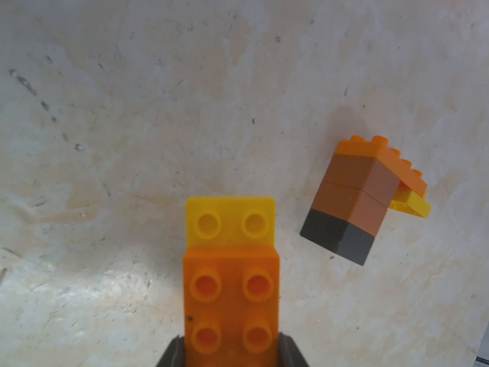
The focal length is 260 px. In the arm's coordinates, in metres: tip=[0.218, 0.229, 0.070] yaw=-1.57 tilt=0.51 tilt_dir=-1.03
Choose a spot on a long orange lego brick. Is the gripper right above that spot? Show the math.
Long orange lego brick: at (230, 310)
Going straight down, the gripper lands at: (235, 342)
Gap right in the picture ≈ -0.006 m
Gap up in the picture ≈ 0.021 m
Picture right, in the arm's axes = (cos(yaw), sin(yaw)) = (cos(-1.57), sin(-1.57)) = (0.001, -1.000)
Picture up, in the arm's axes = (-sin(yaw), cos(yaw)) = (1.000, 0.001)
Move = gap right · picture right + gap up · picture up = -0.006 · (0.001, -1.000) + 0.021 · (1.000, 0.001) = (0.021, 0.006) m
New position = tip + move = (0.218, 0.229) + (0.021, 0.006) = (0.239, 0.235) m
Length of the move = √(0.021² + 0.006²) = 0.022 m
Lined up (within 0.02 m)? 0.022 ≥ 0.02, so no
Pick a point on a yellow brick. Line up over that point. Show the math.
Yellow brick: at (230, 221)
Going straight down, the gripper lands at: (235, 342)
Gap right in the picture ≈ -0.003 m
Gap up in the picture ≈ 0.044 m
Picture right, in the arm's axes = (cos(yaw), sin(yaw)) = (cos(-1.57), sin(-1.57)) = (0.001, -1.000)
Picture up, in the arm's axes = (-sin(yaw), cos(yaw)) = (1.000, 0.001)
Move = gap right · picture right + gap up · picture up = -0.003 · (0.001, -1.000) + 0.044 · (1.000, 0.001) = (0.044, 0.003) m
New position = tip + move = (0.218, 0.229) + (0.044, 0.003) = (0.262, 0.232) m
Length of the move = √(0.044² + 0.003²) = 0.044 m
Already lined up (within 0.02 m)? 0.044 ≥ 0.02, so no
